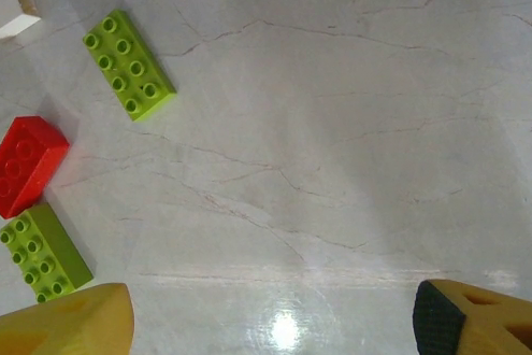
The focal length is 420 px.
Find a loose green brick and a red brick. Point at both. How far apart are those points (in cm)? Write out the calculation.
Loose green brick: pixel (129, 65), depth ≈ 25.6 cm
Red brick: pixel (20, 166), depth ≈ 27.1 cm
Difference in the image plane ≈ 9.8 cm
Depth difference = 27.1 - 25.6 = 1.5 cm
Straight-line distance = √(difference in the image plane² + depth difference²) = √(9.8² + 1.5²) = 9.9 cm
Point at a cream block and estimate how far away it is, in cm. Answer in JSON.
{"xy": [3, 6], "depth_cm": 27.0}
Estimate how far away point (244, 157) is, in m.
0.253
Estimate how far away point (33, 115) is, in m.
0.292
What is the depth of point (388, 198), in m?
0.234
